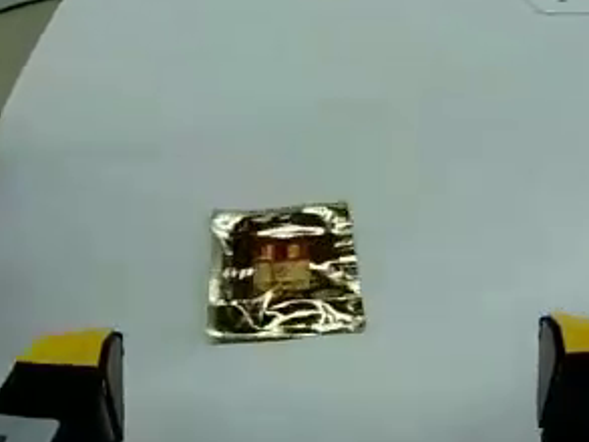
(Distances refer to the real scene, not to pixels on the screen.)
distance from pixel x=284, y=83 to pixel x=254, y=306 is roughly fourteen centimetres
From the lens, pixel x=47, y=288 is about nineteen centimetres away.
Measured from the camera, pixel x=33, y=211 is twenty-one centimetres away.
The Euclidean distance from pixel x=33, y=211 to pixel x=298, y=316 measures sixteen centimetres.
